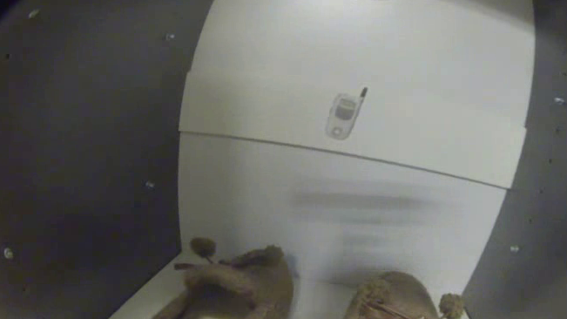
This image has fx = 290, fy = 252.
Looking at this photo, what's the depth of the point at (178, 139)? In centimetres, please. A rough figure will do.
30 cm
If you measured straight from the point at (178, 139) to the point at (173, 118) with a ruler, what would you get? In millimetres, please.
28 mm
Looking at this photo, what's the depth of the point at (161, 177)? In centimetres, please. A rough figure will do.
28 cm
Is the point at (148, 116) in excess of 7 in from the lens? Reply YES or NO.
YES
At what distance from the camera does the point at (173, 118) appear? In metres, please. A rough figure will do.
0.28 m
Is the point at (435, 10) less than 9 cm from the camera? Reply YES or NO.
NO
